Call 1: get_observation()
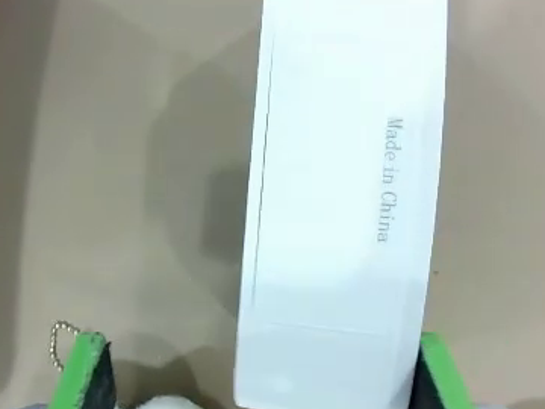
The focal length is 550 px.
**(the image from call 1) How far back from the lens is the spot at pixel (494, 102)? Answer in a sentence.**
I'd say 7.6 in.

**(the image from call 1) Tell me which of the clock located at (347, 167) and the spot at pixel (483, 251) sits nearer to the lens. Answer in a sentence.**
The clock located at (347, 167) is closer.

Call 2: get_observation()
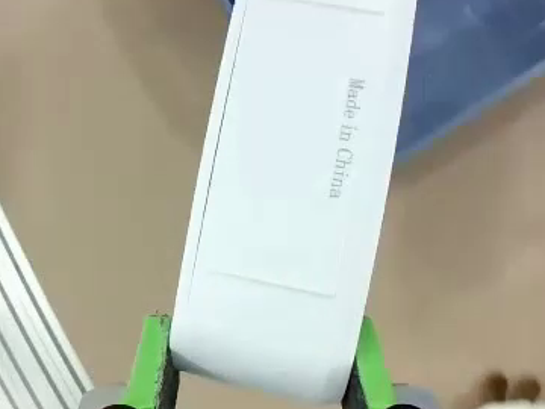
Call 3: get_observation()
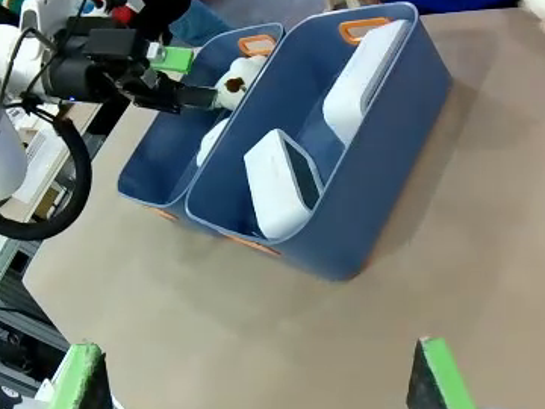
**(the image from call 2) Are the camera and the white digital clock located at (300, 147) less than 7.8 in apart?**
yes

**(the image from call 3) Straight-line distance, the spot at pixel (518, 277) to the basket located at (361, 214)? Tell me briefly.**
approx 5.9 in

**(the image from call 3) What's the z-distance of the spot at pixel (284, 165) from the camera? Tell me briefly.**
Depth: 20.6 in.

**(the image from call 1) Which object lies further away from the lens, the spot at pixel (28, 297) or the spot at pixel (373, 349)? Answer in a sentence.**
That's the spot at pixel (28, 297).

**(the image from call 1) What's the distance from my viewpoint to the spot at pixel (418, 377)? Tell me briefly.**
Estimated at 5.2 in.

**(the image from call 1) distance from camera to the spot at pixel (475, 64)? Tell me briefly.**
Around 7.6 in.

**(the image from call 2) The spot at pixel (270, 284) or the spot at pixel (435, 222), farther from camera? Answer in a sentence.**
That would be the spot at pixel (435, 222).

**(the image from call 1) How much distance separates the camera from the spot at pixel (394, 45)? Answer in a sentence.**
It's roughly 5.0 in from the lens.

